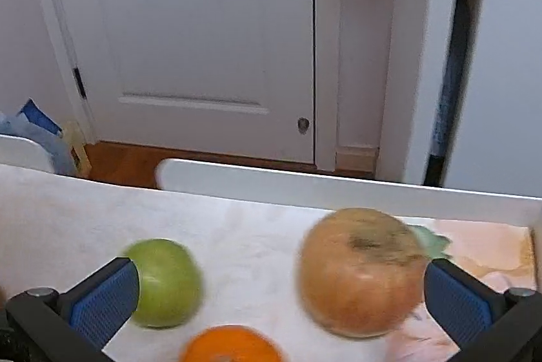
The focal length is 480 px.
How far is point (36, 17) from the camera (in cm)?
127.2
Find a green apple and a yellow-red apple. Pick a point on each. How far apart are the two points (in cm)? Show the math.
Green apple: pixel (169, 283), depth ≈ 25.0 cm
Yellow-red apple: pixel (359, 270), depth ≈ 22.8 cm
Offset across the image ≈ 10.0 cm
Depth offset = 25.0 − 22.8 = 2.2 cm
Total distance = √(offset across the image² + depth offset²) = √(10.0² + 2.2²) = 10.2 cm
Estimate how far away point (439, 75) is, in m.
0.329
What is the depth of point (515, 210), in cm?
29.1
